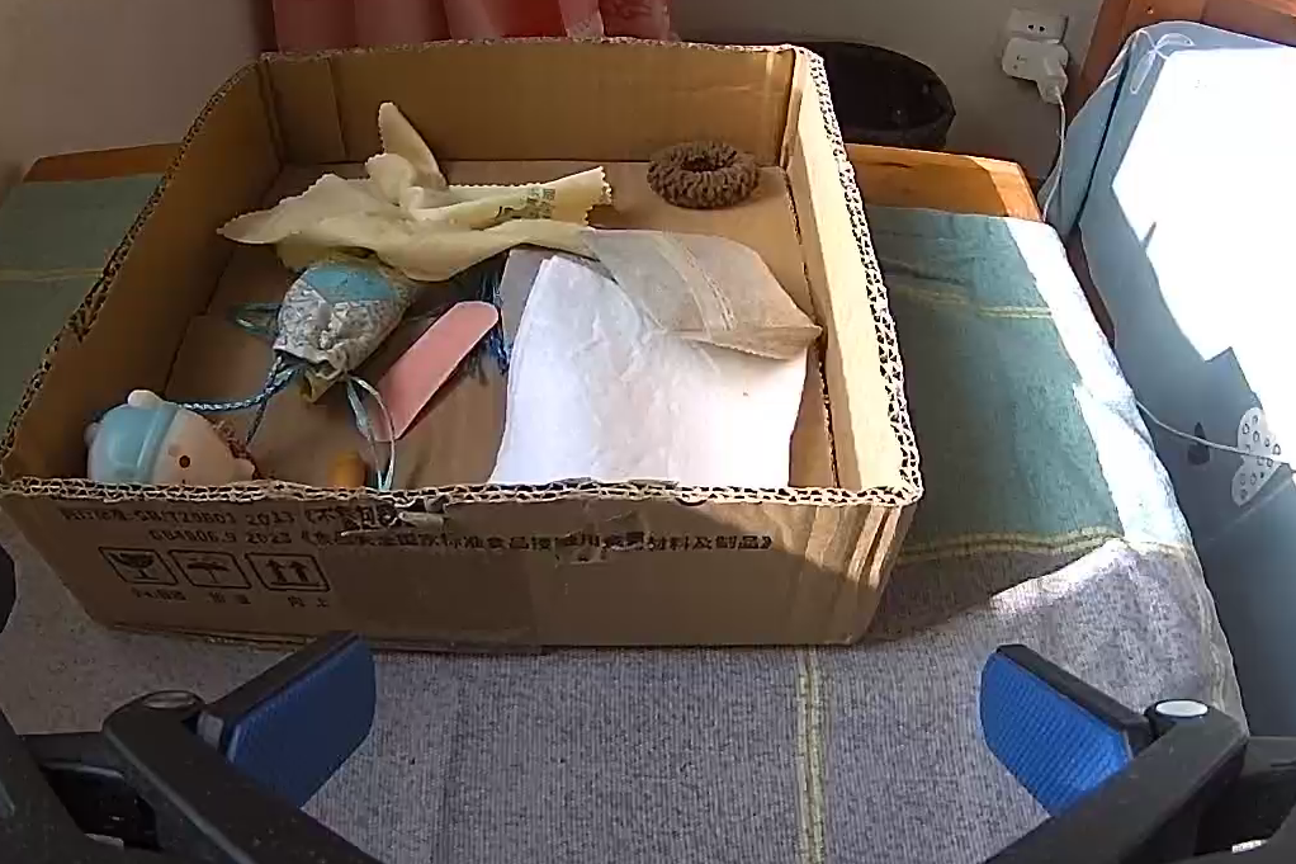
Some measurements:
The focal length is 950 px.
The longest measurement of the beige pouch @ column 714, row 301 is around 7.7 cm.
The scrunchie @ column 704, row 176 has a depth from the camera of 38.8 cm.
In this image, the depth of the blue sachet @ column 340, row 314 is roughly 30.2 cm.
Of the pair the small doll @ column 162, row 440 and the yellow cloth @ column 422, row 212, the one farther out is the yellow cloth.
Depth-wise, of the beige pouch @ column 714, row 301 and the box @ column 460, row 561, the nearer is the box.
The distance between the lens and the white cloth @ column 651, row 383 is 30.2 cm.
